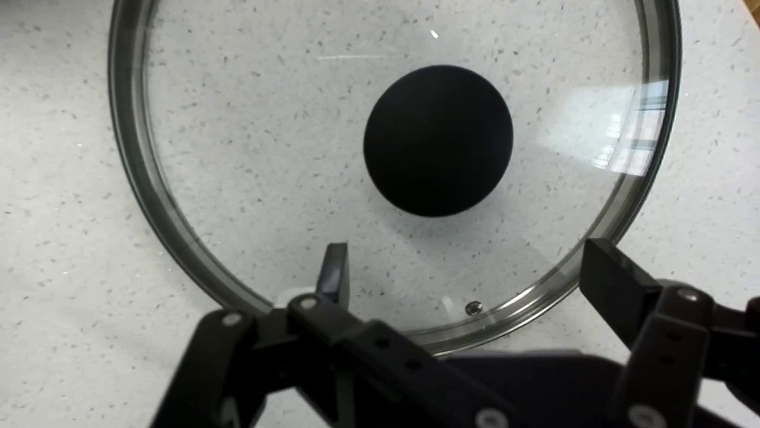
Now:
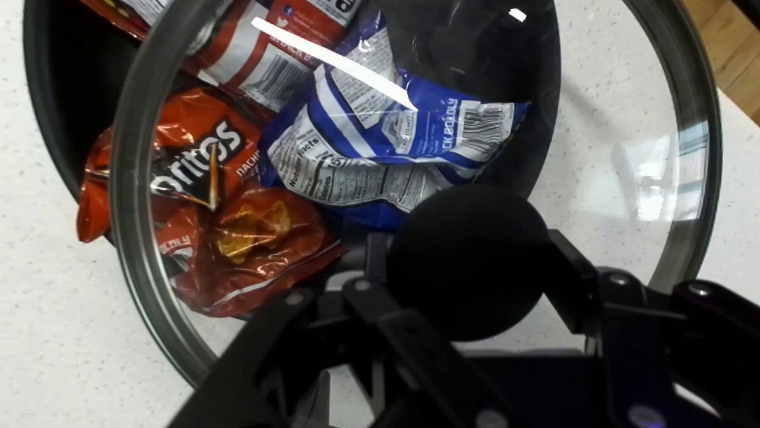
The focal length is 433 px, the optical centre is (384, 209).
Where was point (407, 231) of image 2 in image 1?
moved
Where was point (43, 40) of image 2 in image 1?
out of view
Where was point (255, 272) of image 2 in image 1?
out of view
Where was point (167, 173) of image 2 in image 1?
out of view
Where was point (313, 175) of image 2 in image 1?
out of view
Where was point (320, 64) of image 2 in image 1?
out of view
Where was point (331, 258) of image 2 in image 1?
out of view
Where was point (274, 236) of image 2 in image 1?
out of view
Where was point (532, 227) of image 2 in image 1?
moved
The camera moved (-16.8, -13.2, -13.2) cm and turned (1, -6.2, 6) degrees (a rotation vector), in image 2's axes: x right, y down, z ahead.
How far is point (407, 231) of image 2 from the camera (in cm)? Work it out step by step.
Match in image 1: it moved, so can't triangulate
Depth by eye ≈ 14.8 cm
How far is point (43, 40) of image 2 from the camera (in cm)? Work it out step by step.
Match in image 1: out of view, so can't triangulate
Depth by eye ≈ 22.1 cm
